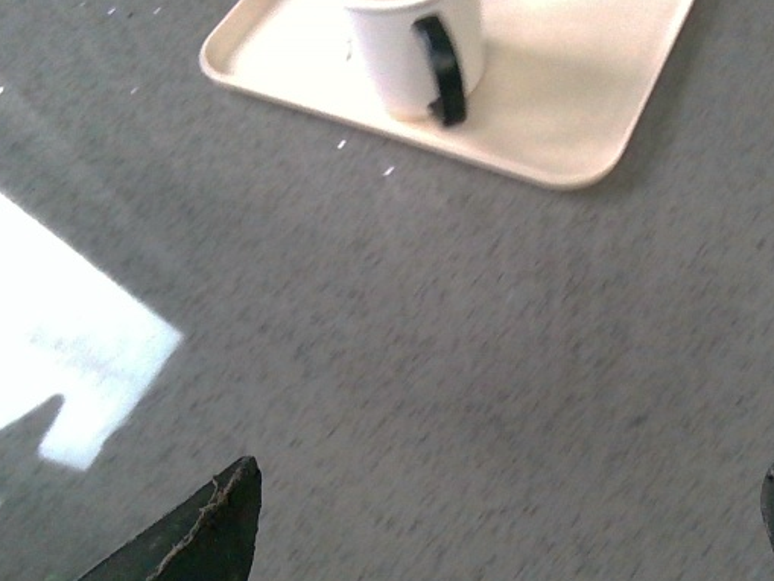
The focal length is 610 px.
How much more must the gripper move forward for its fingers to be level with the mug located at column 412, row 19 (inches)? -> 10.6 inches along the approach axis.
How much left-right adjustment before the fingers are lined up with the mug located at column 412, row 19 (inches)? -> 1.3 inches left.
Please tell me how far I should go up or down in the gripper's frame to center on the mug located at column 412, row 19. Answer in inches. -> Move the gripper 2.3 inches up.
